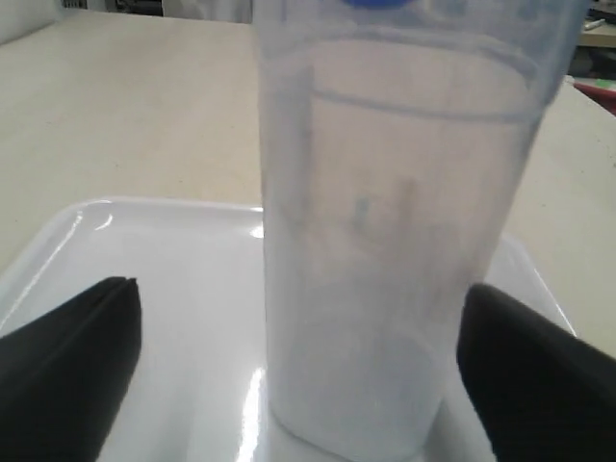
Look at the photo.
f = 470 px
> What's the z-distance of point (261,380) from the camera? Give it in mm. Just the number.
188
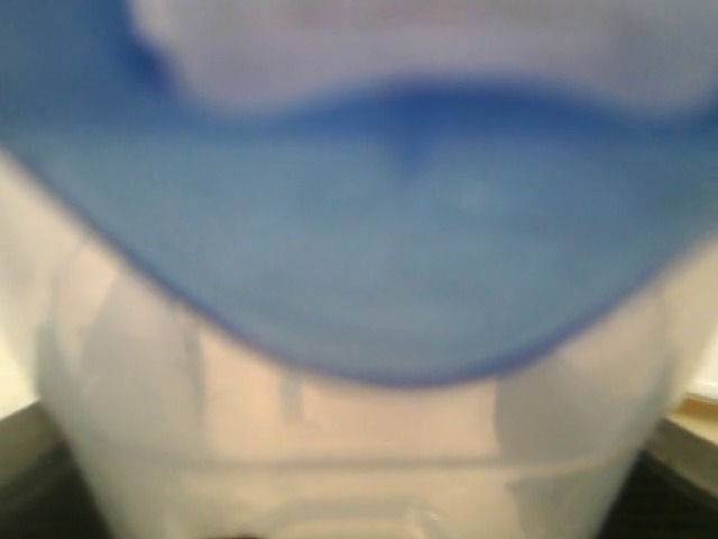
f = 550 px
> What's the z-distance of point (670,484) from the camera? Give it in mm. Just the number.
72
